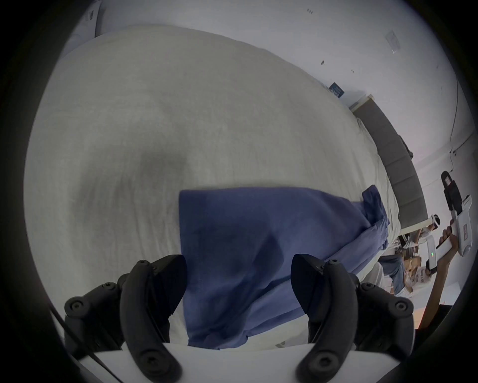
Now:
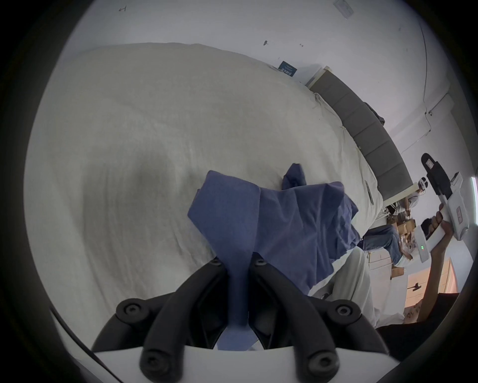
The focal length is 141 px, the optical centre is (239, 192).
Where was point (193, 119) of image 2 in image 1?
[305, 129]
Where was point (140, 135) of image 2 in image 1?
[275, 128]
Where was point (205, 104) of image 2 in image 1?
[307, 118]
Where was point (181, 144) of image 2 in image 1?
[305, 149]
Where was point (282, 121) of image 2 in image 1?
[346, 145]
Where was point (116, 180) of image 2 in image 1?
[268, 163]
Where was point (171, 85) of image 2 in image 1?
[277, 89]
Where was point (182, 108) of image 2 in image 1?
[295, 116]
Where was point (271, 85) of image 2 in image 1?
[331, 107]
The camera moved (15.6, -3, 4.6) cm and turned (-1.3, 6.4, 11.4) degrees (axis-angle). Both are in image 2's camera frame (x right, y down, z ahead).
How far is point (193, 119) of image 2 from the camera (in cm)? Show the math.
Same point in image 1: (305, 129)
Lens distortion: too large to triangulate
Estimated depth ~ 21.3 cm
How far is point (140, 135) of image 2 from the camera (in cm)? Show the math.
Same point in image 1: (275, 128)
Lens distortion: too large to triangulate
Estimated depth ~ 15.9 cm
